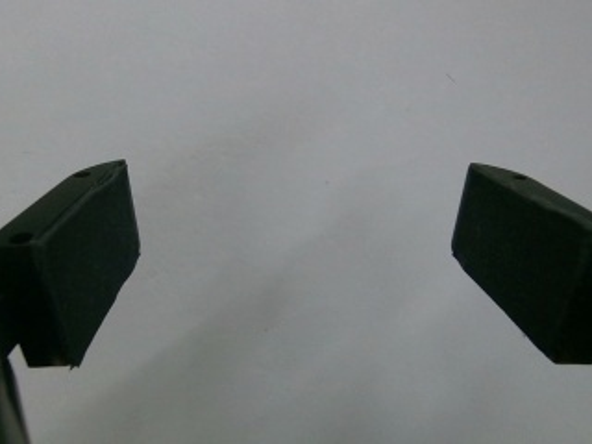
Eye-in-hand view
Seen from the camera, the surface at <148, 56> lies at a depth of 20 centimeters.
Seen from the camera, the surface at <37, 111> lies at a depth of 18 centimeters.
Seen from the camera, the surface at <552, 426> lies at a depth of 14 centimeters.
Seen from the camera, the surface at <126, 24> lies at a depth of 21 centimeters.
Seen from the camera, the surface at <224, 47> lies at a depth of 21 centimeters.
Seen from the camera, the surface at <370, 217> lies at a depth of 17 centimeters.
